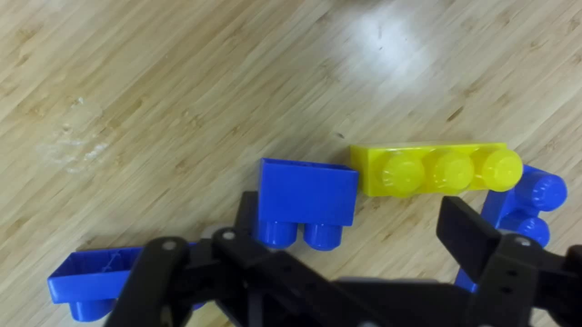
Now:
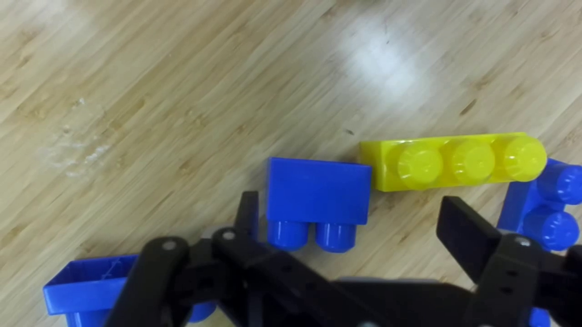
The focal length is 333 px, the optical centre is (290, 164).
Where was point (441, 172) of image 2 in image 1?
[422, 182]
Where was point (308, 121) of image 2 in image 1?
[301, 123]
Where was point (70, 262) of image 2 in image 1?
[71, 254]
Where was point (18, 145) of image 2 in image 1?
[19, 141]
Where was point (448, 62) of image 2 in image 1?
[438, 70]
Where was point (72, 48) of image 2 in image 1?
[70, 48]
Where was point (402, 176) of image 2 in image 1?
[385, 184]
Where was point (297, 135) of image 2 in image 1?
[289, 137]
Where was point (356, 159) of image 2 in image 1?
[345, 162]
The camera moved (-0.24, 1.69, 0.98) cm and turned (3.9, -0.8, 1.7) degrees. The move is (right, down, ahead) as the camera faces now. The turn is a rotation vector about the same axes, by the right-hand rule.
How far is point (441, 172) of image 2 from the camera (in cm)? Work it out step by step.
In image 1: (422, 182)
Lens distortion: small
Corrected for the turn = (422, 182) rotated by (-3.9, 0.8, -1.7) degrees = (429, 201)
Parallax in y = 201 - 172 = 29 px
Pixels from centre = 201 - 164 = 37 px
Depth = (focal length * move down - pixels from centre * move ahead) / parallax = (333 * 1.69 - 37 * 0.98) / 29 = (562.77 - 36.26) / 29 = 526.51 / 29 = 18.2 cm
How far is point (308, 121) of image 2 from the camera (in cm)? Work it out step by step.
In image 1: (301, 123)
Lens distortion: small
Corrected for the turn = (301, 123) rotated by (-3.9, 0.8, -1.7) degrees = (305, 145)
Parallax in y = 145 - 121 = 24 px
Pixels from centre = 145 - 164 = -19 px
Depth = (focal length * move down - pixels from centre * move ahead) / parallax = (333 * 1.69 - (-19) * 0.98) / 24 = (562.77 - (-18.62)) / 24 = 581.39 / 24 = 24.2 cm
